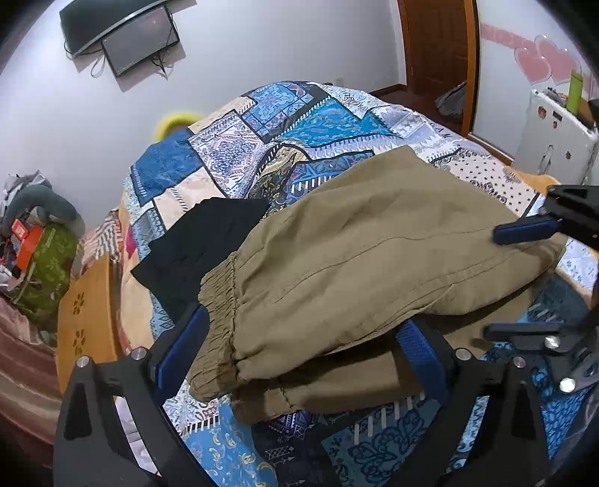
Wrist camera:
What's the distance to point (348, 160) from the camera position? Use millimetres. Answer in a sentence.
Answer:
Point (348, 160) lies at roughly 345 millimetres from the camera.
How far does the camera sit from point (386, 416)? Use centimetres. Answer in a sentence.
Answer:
The range from the camera to point (386, 416) is 10.4 centimetres.
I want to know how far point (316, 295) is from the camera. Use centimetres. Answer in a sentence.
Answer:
From where the picture was taken, point (316, 295) is about 12.9 centimetres away.
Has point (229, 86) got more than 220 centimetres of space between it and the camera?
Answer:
no
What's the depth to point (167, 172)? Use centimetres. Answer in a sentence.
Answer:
Relative to the camera, point (167, 172) sits at a depth of 51.4 centimetres.
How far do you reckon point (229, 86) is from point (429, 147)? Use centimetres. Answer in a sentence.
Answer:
A straight line from point (229, 86) to point (429, 147) would be 124.6 centimetres long.
